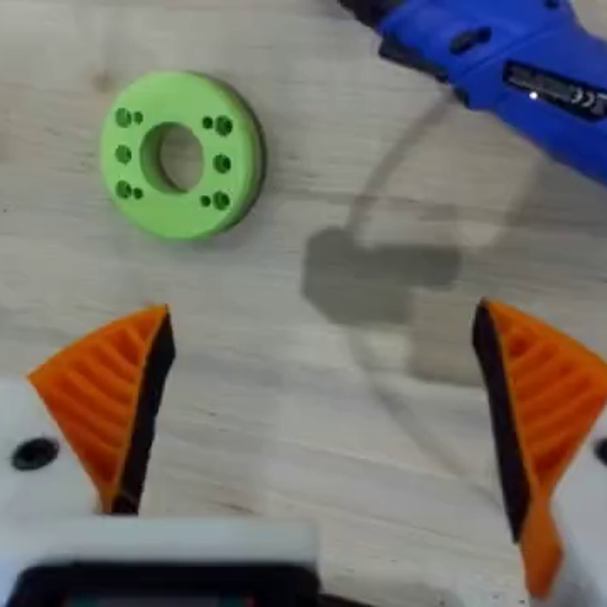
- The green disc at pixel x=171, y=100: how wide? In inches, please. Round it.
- 4 in
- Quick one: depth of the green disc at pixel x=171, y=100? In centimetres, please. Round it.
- 32 cm
